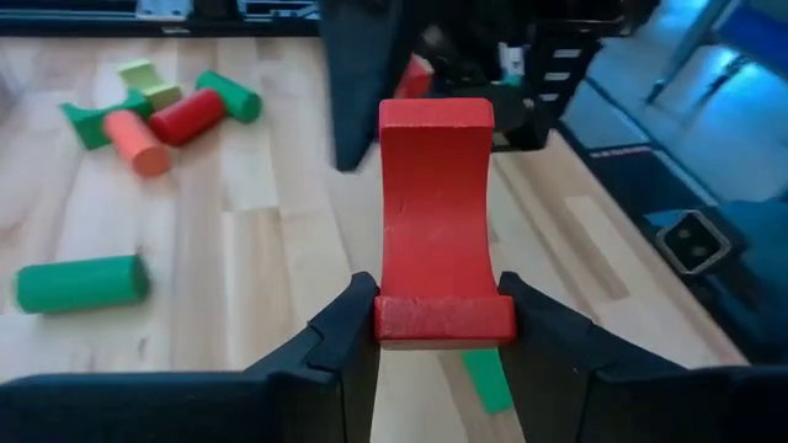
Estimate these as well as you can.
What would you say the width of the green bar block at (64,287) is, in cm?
2.9
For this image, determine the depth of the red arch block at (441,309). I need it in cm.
8.5
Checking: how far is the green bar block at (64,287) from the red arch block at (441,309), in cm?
25.8
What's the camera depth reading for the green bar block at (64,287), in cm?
23.5
